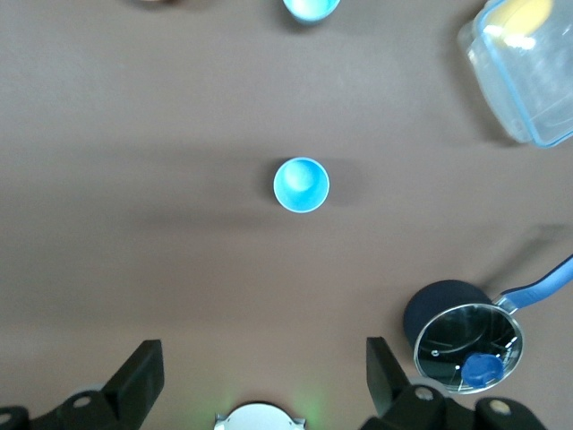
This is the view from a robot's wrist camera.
the point at (385, 148) depth value - 537 mm.
direct distance the point at (385, 148)–the point at (493, 41) - 190 mm.
camera range to the point at (56, 289) - 633 mm.
greater camera distance (the point at (493, 41), the point at (179, 383)) - The point at (179, 383).
the point at (527, 231) observed depth - 570 mm.
the point at (61, 375) to the point at (179, 383) straight line - 242 mm.
distance from camera to the point at (61, 375) - 695 mm.
depth reading for the point at (355, 404) - 695 mm.
